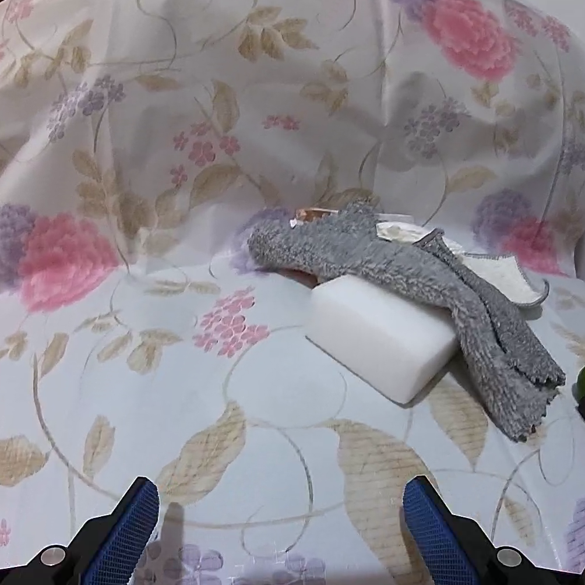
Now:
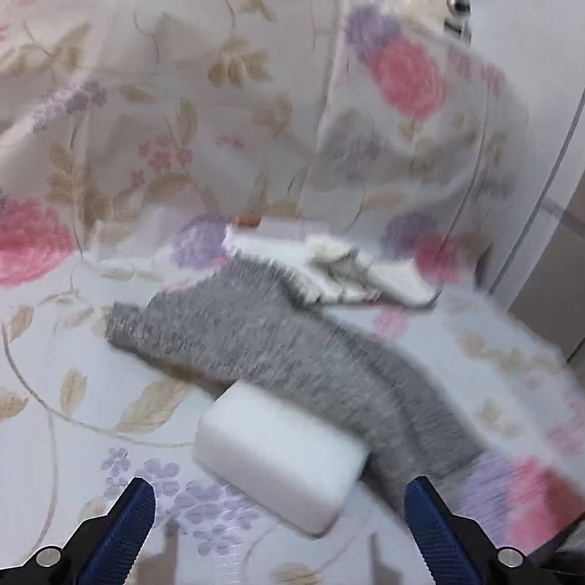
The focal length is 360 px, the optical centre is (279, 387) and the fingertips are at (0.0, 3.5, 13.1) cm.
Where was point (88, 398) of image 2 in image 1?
[114, 456]
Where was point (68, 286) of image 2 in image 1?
[107, 307]
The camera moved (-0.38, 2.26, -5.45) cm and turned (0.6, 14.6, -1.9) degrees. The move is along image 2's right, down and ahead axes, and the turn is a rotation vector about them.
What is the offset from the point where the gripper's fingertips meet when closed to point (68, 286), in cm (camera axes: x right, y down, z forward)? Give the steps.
In image 1: (107, 307)
Lens distortion: too large to triangulate
Depth by eye ≈ 25.3 cm
Right of the camera ≈ -17.5 cm
Down from the camera ≈ -8.4 cm
Offset = (right, down, depth) − fingertips = (-17.5, -8.4, 25.3) − (0.0, 3.5, 13.1) = (-17.5, -11.9, 12.2) cm
Between the fingers? no
